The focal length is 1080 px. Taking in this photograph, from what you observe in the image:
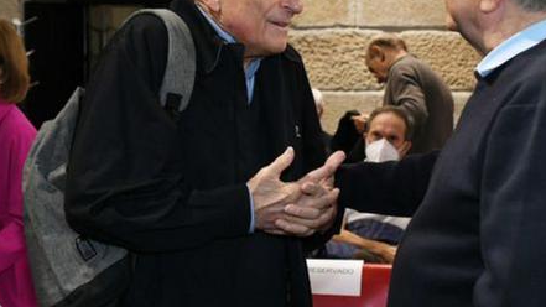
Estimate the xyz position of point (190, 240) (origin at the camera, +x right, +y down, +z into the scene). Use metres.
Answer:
(-0.14, 0.14, 1.78)

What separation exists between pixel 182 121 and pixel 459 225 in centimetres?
56

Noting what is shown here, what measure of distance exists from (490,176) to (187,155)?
2.02 ft

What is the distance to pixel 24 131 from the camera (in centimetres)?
302

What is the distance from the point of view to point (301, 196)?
72.9 inches

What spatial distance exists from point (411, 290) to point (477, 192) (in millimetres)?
198

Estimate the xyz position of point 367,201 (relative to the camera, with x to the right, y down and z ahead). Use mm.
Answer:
(182, 92, 2085)

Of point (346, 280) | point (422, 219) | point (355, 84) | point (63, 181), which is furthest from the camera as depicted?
point (355, 84)

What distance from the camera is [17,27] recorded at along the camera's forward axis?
6804 mm

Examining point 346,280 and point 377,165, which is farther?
point 346,280

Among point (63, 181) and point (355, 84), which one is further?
point (355, 84)

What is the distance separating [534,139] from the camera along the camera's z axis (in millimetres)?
1399

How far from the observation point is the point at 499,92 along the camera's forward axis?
149 cm

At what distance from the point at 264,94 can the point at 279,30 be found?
14 cm

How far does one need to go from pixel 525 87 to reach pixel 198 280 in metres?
0.70

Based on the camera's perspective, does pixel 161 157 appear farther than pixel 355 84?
No

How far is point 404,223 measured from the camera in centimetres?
418

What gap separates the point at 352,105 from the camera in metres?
6.64

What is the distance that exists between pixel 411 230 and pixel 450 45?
16.4ft

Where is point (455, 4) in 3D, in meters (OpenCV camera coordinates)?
(0.27, -0.22, 1.60)

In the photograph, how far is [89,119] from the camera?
70.0 inches

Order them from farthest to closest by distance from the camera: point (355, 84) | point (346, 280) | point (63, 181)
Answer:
point (355, 84)
point (346, 280)
point (63, 181)

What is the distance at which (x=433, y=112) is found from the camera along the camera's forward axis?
18.5 feet
